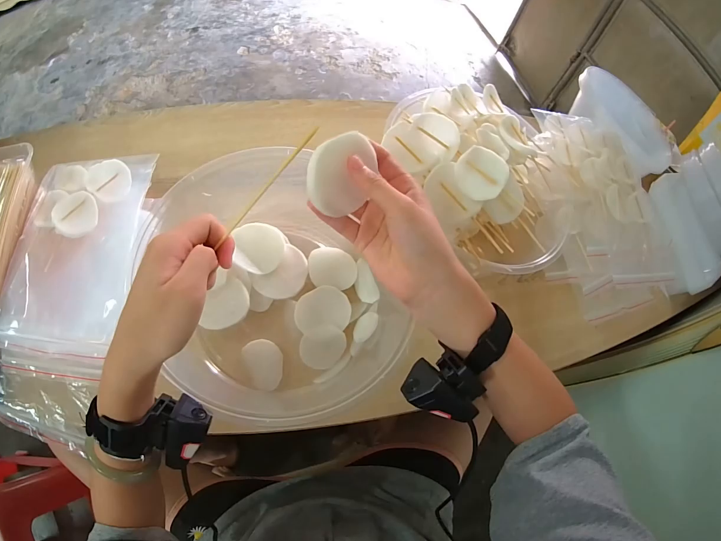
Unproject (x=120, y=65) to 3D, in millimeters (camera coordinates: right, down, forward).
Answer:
(-1057, -899, 1154)

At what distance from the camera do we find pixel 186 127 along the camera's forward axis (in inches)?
16.18

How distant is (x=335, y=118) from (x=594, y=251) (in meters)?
0.383

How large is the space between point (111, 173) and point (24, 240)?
13.3 cm

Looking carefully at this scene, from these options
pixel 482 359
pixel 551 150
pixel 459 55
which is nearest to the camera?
pixel 482 359

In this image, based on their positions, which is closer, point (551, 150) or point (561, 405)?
point (561, 405)

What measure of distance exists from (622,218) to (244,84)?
1327 millimetres

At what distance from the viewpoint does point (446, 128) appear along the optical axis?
1.036 ft

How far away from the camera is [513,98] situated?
1.633 metres

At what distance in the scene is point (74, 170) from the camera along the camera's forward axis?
32.8 centimetres

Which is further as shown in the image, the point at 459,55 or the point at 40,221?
the point at 459,55

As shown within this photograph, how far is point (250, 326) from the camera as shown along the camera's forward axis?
1.126 ft

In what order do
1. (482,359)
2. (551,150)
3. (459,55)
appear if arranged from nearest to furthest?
(482,359) → (551,150) → (459,55)

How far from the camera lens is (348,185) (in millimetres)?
257

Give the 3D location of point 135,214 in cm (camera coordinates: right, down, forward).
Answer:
(-23.8, -5.6, 32.8)

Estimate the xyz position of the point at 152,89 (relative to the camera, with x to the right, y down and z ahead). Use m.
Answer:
(-0.822, -0.715, 1.139)

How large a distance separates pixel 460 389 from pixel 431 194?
0.563 ft

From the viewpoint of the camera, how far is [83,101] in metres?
1.060

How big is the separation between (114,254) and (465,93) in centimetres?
41.5

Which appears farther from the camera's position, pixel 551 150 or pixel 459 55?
pixel 459 55

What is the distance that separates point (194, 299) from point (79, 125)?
426mm

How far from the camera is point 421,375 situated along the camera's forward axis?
25.7 cm

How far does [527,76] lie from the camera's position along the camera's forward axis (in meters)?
1.562
